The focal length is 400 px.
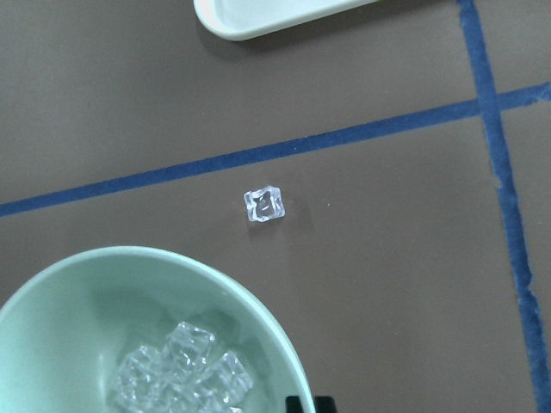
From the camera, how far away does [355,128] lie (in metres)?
0.247

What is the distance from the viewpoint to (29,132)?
1.044ft

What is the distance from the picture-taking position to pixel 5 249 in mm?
318

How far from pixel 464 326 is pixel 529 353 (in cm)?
3.4

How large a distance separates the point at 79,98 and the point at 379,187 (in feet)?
0.771

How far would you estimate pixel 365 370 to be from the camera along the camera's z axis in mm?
236

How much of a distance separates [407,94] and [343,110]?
39 mm

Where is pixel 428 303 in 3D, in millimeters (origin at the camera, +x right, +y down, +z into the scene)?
(87, 56, 229)

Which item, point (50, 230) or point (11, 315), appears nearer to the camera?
point (11, 315)

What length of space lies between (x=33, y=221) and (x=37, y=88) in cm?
10.7

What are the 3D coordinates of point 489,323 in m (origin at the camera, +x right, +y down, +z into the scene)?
(0.118, 0.066, 0.220)

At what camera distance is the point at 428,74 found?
237 mm

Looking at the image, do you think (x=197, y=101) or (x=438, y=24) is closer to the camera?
(x=438, y=24)

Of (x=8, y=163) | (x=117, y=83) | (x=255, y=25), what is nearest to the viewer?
(x=255, y=25)

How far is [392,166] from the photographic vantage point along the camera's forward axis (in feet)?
0.785

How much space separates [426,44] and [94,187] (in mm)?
248

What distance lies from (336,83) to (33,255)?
0.859ft

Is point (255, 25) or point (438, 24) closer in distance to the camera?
point (438, 24)

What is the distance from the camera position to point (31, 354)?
0.184 meters

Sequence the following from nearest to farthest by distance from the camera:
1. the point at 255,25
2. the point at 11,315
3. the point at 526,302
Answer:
the point at 11,315 < the point at 526,302 < the point at 255,25

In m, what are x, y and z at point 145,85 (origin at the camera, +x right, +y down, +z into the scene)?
(-0.095, -0.088, 0.291)

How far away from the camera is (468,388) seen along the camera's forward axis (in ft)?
0.724

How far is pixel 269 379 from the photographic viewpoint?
18.9cm
